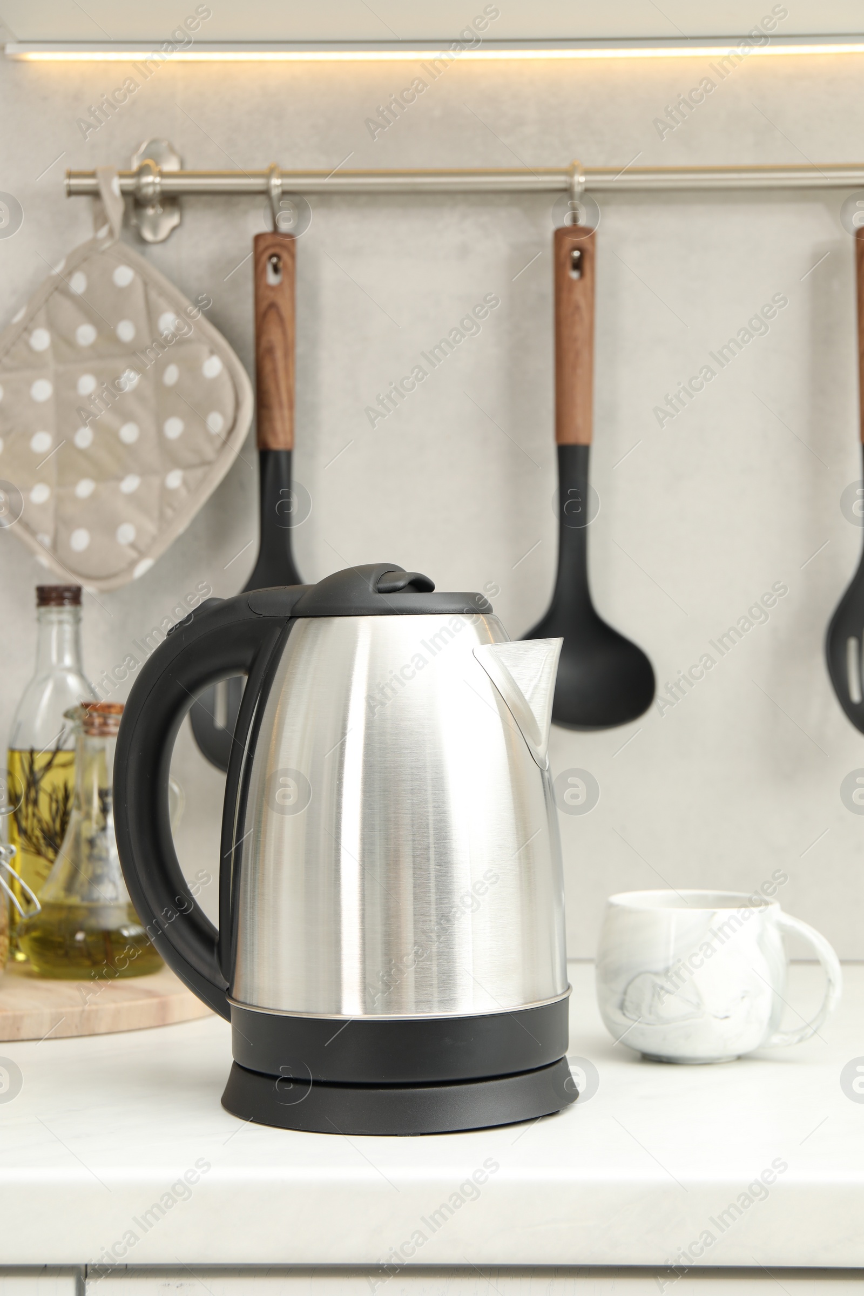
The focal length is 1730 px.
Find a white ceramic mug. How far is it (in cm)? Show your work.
Position in the image: (701, 973)
Opposite edges: (598, 966), (841, 984)
Size in the image = √((841 - 598)² + (984 - 966)²) = 244 px
Actual size ≈ 11.2 cm
Depth = focal length × actual size / size in the image = 1730 × 11.2 / 244 = 79.4 cm
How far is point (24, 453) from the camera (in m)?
1.03
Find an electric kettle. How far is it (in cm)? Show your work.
Position in the image: (363, 854)
Opposite edges: (309, 586), (425, 1131)
Size in the image = √((425 - 309)² + (1131 - 586)²) = 557 px
Actual size ≈ 22.8 cm
Depth = focal length × actual size / size in the image = 1730 × 22.8 / 557 = 70.8 cm
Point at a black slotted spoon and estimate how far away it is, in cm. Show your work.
Position in the image: (271, 464)
Opposite edges: (224, 768), (290, 235)
Size in the image = √((290 - 224)² + (768 - 235)²) = 537 px
Actual size ≈ 31.5 cm
Depth = focal length × actual size / size in the image = 1730 × 31.5 / 537 = 101.5 cm
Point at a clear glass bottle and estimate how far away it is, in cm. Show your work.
Position in the image: (89, 873)
Opposite edges: (85, 975), (95, 703)
Size in the image = √((95 - 85)² + (975 - 703)²) = 272 px
Actual size ≈ 14.4 cm
Depth = focal length × actual size / size in the image = 1730 × 14.4 / 272 = 91.6 cm
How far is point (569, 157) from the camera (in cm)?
104.5
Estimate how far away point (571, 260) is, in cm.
100.9
